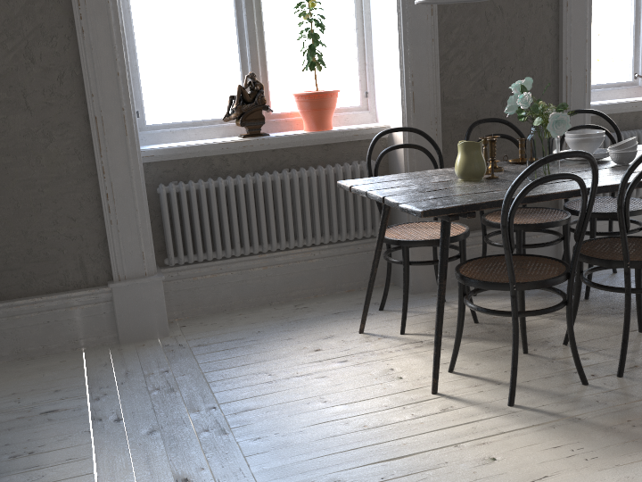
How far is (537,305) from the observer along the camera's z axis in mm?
3941

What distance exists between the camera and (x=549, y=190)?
300 centimetres

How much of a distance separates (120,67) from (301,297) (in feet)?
5.04

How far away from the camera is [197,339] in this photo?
3.84 meters

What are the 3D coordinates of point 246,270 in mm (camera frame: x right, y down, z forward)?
(-398, 156, 4232)

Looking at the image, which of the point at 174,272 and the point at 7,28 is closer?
the point at 7,28

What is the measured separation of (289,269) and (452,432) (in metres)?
1.82

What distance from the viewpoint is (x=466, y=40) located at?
4.18 metres

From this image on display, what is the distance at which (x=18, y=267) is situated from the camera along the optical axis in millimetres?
3700

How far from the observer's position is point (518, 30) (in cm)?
426

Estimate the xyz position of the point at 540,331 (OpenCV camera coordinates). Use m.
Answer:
(1.01, 0.41, 3.58)

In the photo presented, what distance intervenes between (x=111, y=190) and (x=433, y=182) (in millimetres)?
1506

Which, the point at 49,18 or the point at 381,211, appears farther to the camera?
the point at 381,211

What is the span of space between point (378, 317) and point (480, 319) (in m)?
0.51

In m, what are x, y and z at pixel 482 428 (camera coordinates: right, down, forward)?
(0.56, 0.65, 2.69)

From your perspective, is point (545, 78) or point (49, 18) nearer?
point (49, 18)

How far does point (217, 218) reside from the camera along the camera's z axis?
13.3ft

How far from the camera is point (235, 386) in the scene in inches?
127

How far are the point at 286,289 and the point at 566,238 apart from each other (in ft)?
4.93

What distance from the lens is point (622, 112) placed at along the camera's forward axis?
4816 millimetres

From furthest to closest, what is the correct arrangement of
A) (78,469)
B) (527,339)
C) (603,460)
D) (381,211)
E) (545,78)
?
(545,78)
(381,211)
(527,339)
(78,469)
(603,460)

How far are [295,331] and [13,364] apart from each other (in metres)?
1.32

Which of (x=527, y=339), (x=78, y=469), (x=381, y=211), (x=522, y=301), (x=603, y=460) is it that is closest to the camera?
(x=603, y=460)
